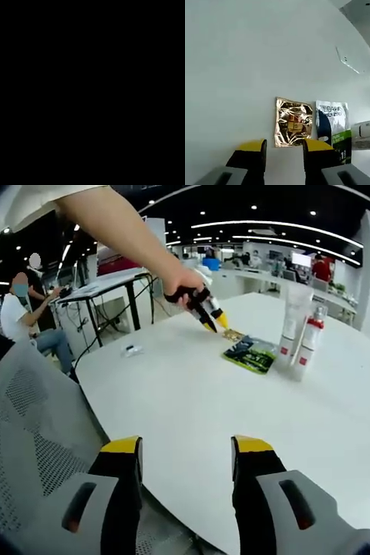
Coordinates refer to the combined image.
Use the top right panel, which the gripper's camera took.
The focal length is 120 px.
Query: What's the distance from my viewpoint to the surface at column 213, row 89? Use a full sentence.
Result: From the lens, the surface at column 213, row 89 is about 4.2 inches away.
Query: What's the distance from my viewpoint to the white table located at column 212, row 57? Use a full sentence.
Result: From the lens, the white table located at column 212, row 57 is about 4.4 inches away.
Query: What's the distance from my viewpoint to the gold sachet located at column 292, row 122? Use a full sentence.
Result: From the lens, the gold sachet located at column 292, row 122 is about 5.6 inches away.
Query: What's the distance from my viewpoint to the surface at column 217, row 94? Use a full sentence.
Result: From the lens, the surface at column 217, row 94 is about 4.2 inches away.
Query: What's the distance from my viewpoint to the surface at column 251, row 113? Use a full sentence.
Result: From the lens, the surface at column 251, row 113 is about 4.8 inches away.
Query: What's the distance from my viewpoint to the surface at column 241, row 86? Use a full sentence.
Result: From the lens, the surface at column 241, row 86 is about 4.8 inches away.
